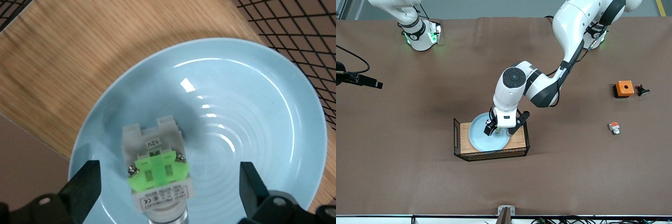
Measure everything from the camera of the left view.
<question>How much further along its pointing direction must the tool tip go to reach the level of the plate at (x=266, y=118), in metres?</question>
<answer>0.024 m in the pointing direction.</answer>
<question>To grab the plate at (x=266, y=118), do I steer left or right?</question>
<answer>Looks like right.</answer>
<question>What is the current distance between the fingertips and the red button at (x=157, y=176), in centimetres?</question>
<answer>The red button at (x=157, y=176) is 2.1 cm away.</answer>
